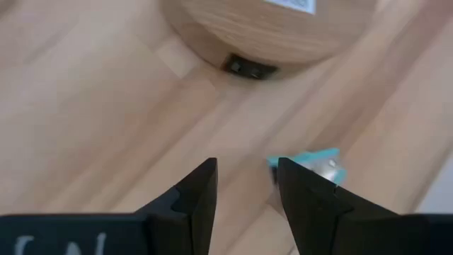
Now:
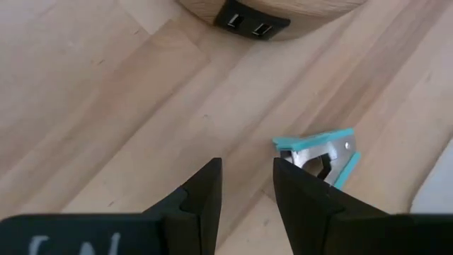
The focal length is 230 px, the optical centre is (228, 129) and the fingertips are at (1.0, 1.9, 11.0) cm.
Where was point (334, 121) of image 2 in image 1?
[333, 140]
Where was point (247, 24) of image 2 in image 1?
[245, 70]
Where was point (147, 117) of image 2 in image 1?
[175, 141]
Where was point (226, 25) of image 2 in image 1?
[232, 71]
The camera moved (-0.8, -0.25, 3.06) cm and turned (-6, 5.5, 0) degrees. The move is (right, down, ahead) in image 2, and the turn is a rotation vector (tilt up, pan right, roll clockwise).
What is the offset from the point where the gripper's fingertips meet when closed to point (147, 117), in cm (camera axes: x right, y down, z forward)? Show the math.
Match in image 1: (175, 141)
Lens distortion: small
With the camera's turn undone = (175, 141) rotated by (6, -5.5, 0) degrees = (151, 117)
Shift in x = 151 − 147 = 4 px, too small to triangulate
Depth by eye ≈ 10.9 cm
Right of the camera = (x − centre x) × depth ÷ focal length = (147 − 228) × 10.9 ÷ 230 = -3.8 cm
Down from the camera = (y − centre y) × depth ÷ focal length = (117 − 129) × 10.9 ÷ 230 = -0.6 cm
From the fingertips = (right, down, depth) − fingertips = (-3.8, -0.6, 10.9) − (1.0, 1.9, 11.0) = (-4.8, -2.5, -0.1) cm
Would the fingertips close on that exact spot? no
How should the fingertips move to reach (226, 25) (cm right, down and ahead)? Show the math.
Match in image 1: (232, 71)
Lens distortion: small
With the camera's turn undone = (232, 71) rotated by (6, -5.5, 0) degrees = (210, 44)
Shift in y = 44 − 25 = 19 px
Pixels from centre = 44 − 129 = -85 px
Depth = (focal length × move down − pixels from centre × move ahead) ÷ shift = (230 × (-0.25) − (-85) × 3.06) ÷ 19 = (-57.5 − (-260.1)) ÷ 19 = 202.6 ÷ 19 = 10.7 cm
Right of the camera = (x − centre x) × depth ÷ focal length = (226 − 228) × 10.7 ÷ 230 = -0.1 cm
Down from the camera = (y − centre y) × depth ÷ focal length = (25 − 129) × 10.7 ÷ 230 = -4.8 cm
From the fingertips = (right, down, depth) − fingertips = (-0.1, -4.8, 10.7) − (1.0, 1.9, 11.0) = (-1.1, -6.7, -0.3) cm
Would the fingertips close on that exact spot? no
